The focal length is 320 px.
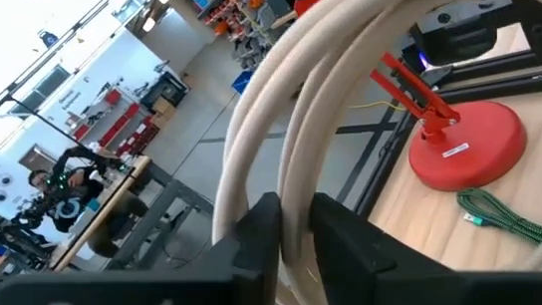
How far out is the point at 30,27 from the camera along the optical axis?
12.014 feet

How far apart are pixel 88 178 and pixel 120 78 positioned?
240.9 centimetres

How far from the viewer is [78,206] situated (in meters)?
2.579

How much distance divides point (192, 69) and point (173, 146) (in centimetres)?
133.0

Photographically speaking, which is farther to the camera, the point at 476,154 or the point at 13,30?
the point at 13,30

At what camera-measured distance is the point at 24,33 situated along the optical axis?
3.626m

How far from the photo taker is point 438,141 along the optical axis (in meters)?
0.466

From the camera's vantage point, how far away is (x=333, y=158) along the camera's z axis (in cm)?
226.6

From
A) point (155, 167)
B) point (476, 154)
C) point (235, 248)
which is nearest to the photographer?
point (235, 248)

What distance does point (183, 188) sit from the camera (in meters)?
2.641

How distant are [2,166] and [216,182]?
2.518 m

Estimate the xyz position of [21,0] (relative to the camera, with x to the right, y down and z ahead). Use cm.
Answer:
(-278.5, -169.5, 354.3)

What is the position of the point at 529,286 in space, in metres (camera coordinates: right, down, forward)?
(0.028, 0.015, 0.035)

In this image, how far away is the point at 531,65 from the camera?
1.531ft

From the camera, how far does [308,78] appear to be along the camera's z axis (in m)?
0.094

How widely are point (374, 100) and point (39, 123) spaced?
388.2 cm

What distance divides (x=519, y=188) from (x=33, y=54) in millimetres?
4740

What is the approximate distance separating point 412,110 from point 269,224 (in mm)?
422

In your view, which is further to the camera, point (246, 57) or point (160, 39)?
point (160, 39)

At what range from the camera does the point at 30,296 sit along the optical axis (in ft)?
0.113

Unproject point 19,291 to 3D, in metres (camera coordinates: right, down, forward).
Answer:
(-0.027, 0.015, 0.035)

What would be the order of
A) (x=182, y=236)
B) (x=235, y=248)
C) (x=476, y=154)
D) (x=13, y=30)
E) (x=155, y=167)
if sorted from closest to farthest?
1. (x=235, y=248)
2. (x=476, y=154)
3. (x=155, y=167)
4. (x=182, y=236)
5. (x=13, y=30)

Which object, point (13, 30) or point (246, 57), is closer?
point (246, 57)
